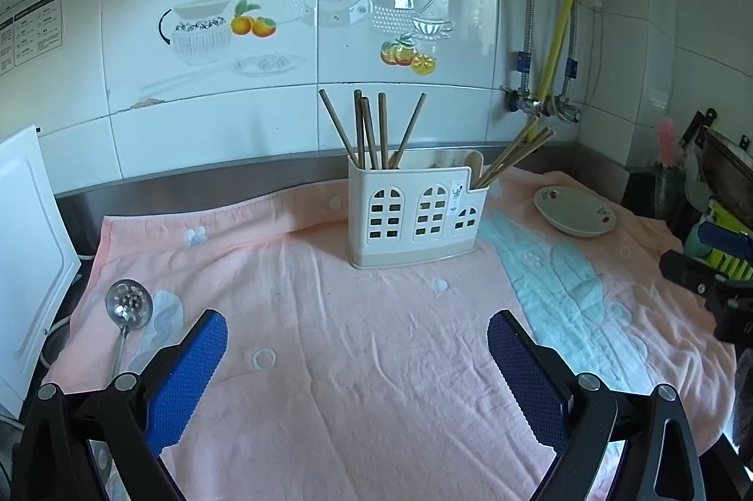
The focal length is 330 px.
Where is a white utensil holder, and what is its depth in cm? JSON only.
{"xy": [417, 212], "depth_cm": 40.7}
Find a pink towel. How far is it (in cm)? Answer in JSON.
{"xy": [384, 410], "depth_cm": 25.8}
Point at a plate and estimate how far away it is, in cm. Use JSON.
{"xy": [578, 212], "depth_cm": 56.1}
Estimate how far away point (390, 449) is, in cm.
22.3
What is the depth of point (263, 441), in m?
0.222
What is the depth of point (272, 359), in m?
0.302
